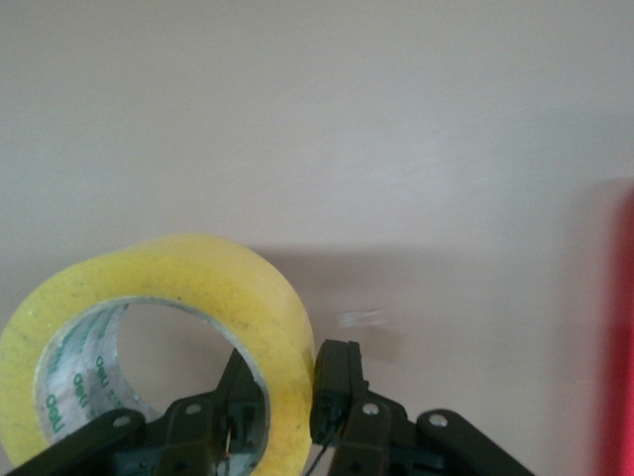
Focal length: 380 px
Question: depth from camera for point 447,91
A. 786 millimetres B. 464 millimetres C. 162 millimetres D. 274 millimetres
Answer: D

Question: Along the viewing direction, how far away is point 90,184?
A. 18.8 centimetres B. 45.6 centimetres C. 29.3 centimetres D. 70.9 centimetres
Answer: C

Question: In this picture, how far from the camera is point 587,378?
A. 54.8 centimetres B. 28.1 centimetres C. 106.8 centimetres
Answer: B

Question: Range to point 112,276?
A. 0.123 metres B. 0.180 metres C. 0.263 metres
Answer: A

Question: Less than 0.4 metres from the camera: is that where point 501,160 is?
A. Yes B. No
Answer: A

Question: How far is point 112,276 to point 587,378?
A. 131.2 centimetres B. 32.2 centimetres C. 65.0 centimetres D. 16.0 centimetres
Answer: B

